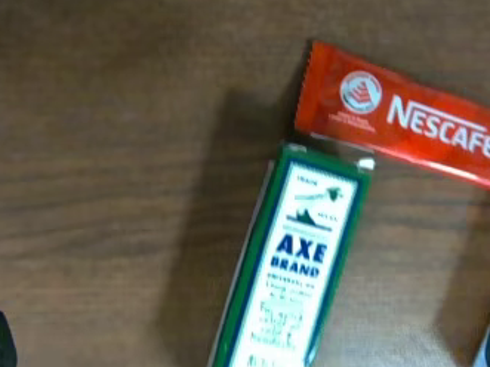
the red stick pack seen at (366,110) from gripper fingertips ... 4 inches.
the green box seen at (310,201) distance from lens ... 6 inches.
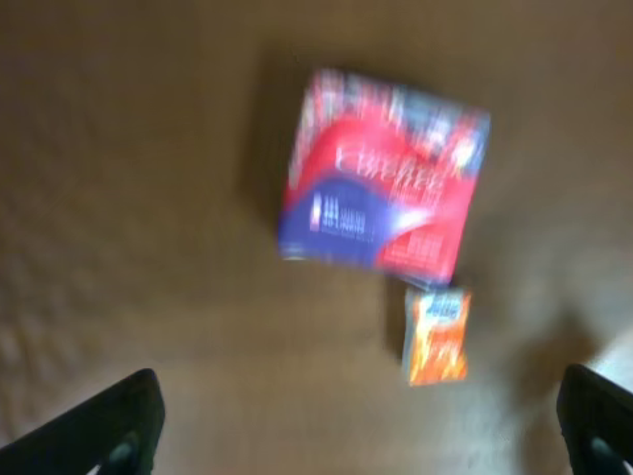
the orange carton seen at (437,309) from gripper fingertips ... 10 inches.
